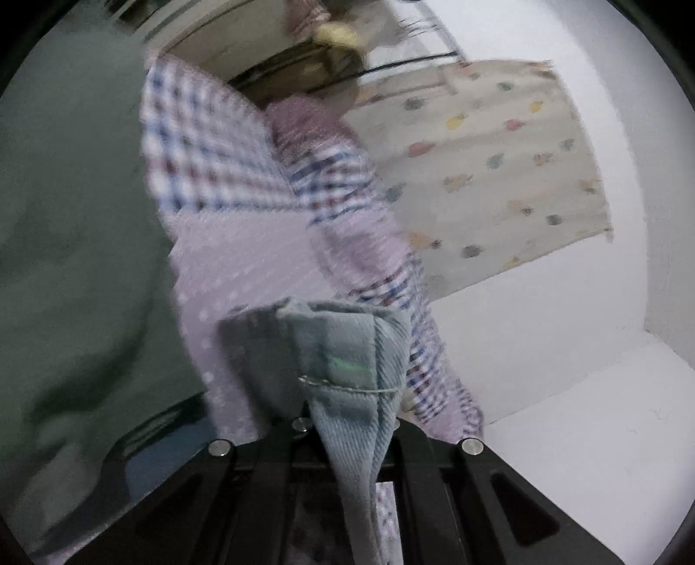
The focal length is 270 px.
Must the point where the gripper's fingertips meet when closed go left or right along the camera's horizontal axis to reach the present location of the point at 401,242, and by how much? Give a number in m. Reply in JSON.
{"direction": "right", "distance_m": 0.205}

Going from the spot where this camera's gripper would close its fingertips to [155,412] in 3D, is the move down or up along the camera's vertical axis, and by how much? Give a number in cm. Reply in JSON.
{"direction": "down", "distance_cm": 2.5}

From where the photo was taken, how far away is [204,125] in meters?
0.305

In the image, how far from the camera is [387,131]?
3.663ft

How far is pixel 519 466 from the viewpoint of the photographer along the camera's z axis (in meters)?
1.187

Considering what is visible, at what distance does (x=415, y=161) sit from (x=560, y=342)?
1.480 metres

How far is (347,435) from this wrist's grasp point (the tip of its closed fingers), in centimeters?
5.7

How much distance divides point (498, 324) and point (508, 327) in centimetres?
8.0

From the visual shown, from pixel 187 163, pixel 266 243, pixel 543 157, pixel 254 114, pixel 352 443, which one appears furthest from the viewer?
pixel 543 157

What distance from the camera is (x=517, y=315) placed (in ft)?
4.439

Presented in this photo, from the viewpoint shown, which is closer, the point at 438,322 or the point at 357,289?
the point at 357,289

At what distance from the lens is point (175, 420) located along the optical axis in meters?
0.141

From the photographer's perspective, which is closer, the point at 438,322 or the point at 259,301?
the point at 259,301

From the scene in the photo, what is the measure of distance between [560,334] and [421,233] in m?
1.189

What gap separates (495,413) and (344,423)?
2.009 meters

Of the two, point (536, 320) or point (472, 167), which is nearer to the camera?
point (472, 167)

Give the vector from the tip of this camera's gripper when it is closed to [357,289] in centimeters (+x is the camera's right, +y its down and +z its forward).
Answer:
(4.5, -7.4, 69.6)

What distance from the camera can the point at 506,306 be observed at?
4.414 ft

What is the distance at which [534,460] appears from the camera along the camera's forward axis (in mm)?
1151

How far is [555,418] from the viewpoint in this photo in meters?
1.321

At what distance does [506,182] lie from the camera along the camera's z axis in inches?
44.48

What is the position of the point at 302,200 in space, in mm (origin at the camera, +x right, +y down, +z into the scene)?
(-113, -288, 713)

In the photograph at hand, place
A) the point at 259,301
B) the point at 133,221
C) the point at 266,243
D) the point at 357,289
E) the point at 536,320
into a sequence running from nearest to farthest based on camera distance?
the point at 133,221 → the point at 259,301 → the point at 266,243 → the point at 357,289 → the point at 536,320

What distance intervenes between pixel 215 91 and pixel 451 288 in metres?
1.339

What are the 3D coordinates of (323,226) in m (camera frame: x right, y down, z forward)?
(-0.055, -0.216, 0.744)

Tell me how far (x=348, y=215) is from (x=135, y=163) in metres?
0.686

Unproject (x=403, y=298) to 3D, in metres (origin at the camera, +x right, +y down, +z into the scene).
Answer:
(0.197, -0.014, 0.867)
